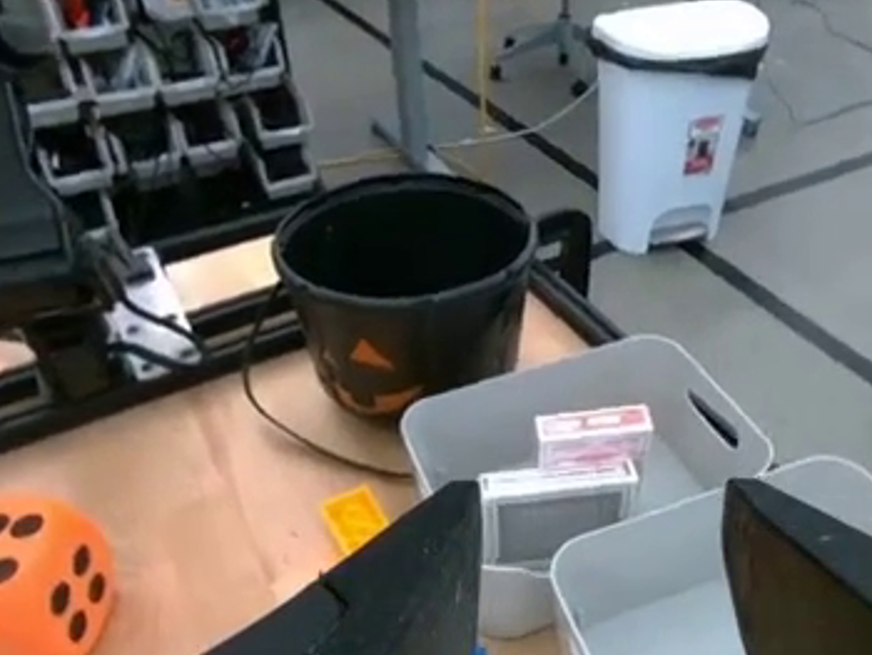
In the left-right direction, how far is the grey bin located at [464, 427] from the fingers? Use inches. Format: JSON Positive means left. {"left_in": 1.9}
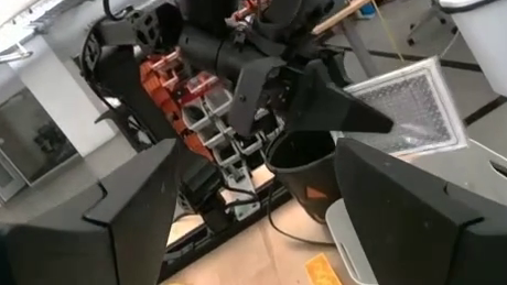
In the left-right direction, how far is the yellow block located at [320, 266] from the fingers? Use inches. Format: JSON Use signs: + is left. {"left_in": -4.6}
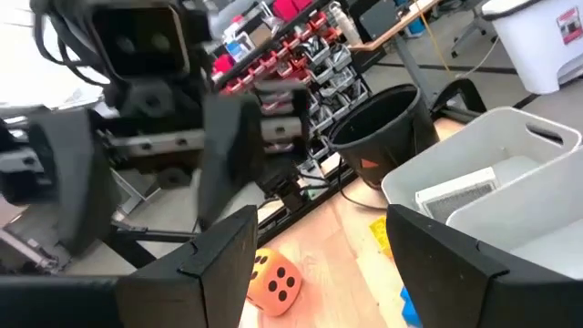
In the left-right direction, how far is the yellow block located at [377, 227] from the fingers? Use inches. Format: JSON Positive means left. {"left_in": -4.8}
